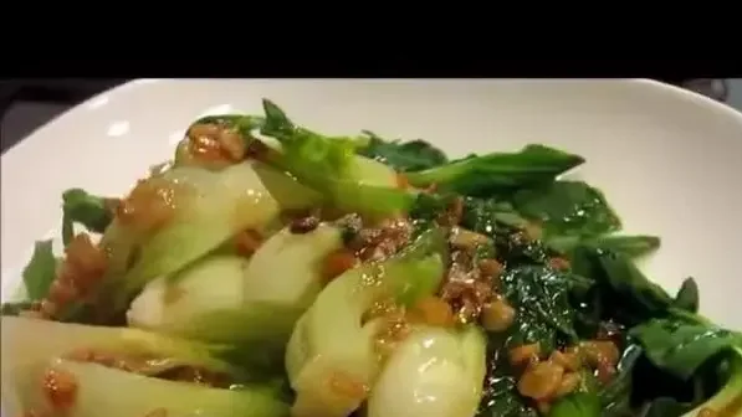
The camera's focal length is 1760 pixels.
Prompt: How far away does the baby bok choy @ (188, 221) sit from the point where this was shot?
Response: 0.543 metres

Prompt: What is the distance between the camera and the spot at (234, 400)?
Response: 0.511 metres

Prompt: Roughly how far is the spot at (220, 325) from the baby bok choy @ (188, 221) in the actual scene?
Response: 0.036 metres

